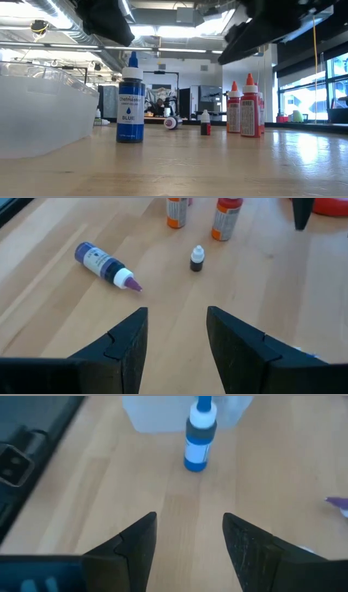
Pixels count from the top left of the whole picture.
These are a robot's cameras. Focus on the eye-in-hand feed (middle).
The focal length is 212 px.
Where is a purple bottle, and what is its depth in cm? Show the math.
Pixel: (104, 268)
Edge pixels: (103, 279), (115, 258)
Apparent span = sqrt((115 - 103)^2 + (279 - 258)^2) = 24 px
True span: about 3.5 cm
Depth = focal length * true span / apparent span = 212 * 3.5 / 24 = 30.9 cm
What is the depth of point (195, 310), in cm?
29.1
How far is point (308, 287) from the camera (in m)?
0.297
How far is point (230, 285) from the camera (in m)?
0.308
